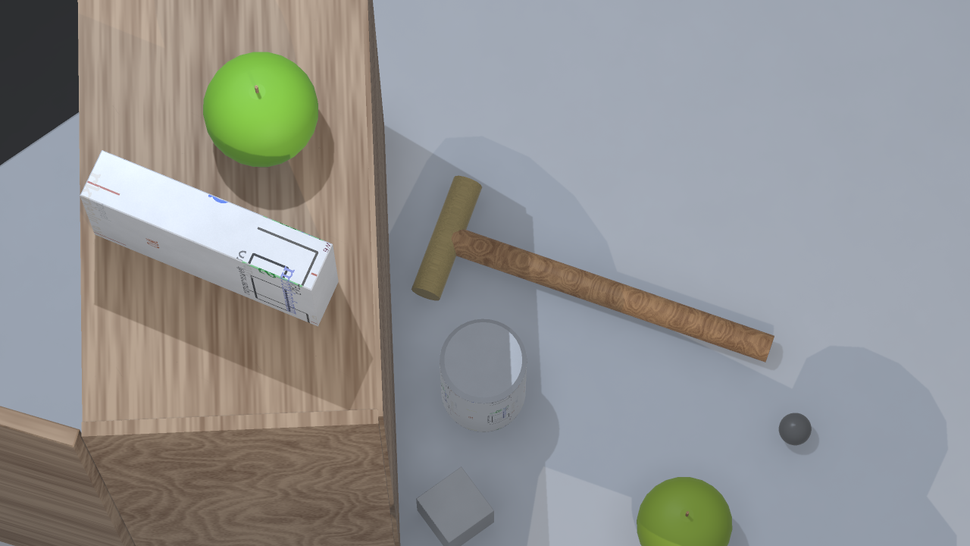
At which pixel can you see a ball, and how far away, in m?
[795, 428], 2.871 m

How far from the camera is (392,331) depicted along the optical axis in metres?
2.925

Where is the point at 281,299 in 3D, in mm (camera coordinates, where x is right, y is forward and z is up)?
(-145, 2367, -19)

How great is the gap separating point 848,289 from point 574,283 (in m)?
0.244

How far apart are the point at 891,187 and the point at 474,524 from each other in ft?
1.613

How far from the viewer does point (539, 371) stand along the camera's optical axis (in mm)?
2915

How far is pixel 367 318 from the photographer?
2.401 meters

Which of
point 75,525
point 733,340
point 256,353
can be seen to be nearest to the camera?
point 256,353

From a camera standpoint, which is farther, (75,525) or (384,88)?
(384,88)

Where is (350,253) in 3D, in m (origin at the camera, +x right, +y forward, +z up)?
(-0.098, 2.414, 0.014)

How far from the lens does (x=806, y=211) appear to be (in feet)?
9.699

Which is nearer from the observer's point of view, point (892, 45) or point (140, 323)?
point (140, 323)

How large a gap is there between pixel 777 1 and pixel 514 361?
454mm

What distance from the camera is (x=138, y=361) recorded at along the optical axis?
2.391 metres

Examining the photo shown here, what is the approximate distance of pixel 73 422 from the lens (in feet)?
9.521

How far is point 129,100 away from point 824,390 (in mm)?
762

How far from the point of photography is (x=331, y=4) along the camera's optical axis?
8.101 ft

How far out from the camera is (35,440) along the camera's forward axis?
2.390 m
